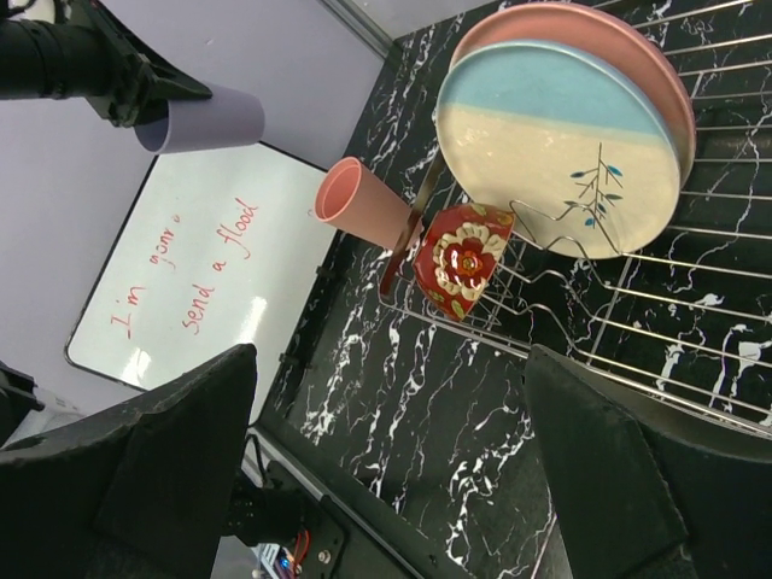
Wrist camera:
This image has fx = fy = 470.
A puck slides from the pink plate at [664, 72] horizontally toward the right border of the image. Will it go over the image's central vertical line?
No.
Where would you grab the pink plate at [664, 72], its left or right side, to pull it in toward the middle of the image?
Left.
